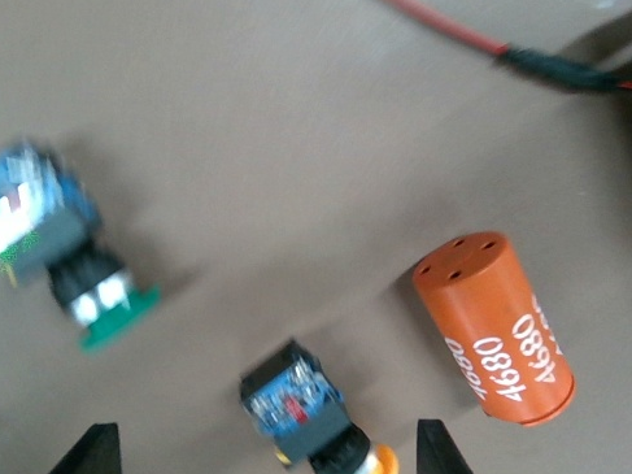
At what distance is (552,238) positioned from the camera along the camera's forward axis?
25.5 centimetres

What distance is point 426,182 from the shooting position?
0.779 feet

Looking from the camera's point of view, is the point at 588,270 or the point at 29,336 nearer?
the point at 29,336

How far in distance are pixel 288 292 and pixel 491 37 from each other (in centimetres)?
14.9

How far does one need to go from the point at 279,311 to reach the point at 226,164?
0.237ft

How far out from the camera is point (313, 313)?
24.0 centimetres

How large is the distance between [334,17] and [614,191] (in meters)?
0.17

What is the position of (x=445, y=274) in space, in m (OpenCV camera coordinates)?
(0.056, 0.016, 0.217)

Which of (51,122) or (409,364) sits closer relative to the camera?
(51,122)

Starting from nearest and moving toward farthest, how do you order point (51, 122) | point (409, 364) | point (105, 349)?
1. point (51, 122)
2. point (105, 349)
3. point (409, 364)

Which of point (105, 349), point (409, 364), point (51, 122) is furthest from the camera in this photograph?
point (409, 364)

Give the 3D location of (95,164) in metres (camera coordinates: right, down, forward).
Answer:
(-0.093, -0.031, 0.209)

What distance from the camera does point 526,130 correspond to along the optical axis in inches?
9.50

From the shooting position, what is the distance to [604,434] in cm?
28.5

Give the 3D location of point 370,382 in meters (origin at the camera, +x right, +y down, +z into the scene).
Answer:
(0.027, 0.073, 0.253)

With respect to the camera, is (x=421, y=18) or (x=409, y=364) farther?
(x=409, y=364)

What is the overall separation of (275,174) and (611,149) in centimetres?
16.8

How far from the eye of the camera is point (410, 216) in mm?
239

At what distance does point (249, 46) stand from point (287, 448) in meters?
0.17

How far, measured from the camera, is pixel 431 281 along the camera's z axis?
220 mm

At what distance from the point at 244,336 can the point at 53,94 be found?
132mm

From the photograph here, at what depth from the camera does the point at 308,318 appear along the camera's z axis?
0.24 meters

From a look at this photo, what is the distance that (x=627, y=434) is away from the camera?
28.8 centimetres
